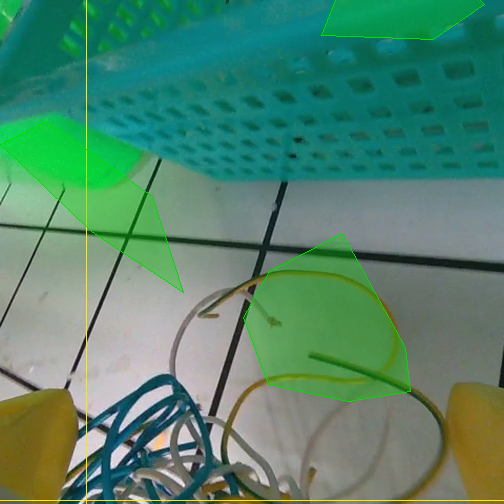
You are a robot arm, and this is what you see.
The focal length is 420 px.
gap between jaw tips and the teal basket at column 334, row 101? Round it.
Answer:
~0.08 m
